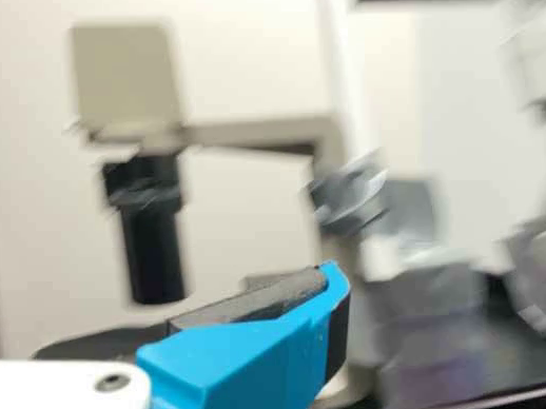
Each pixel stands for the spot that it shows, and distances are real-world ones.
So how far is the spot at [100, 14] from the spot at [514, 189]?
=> 85.6 centimeters
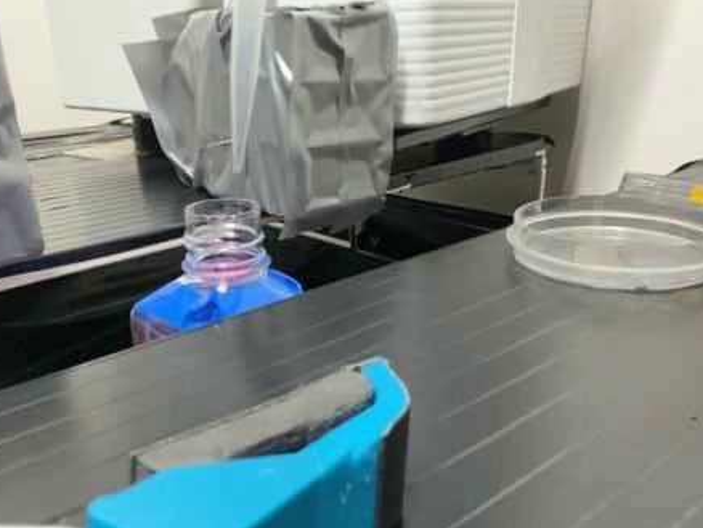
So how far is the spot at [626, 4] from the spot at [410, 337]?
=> 55.9 centimeters
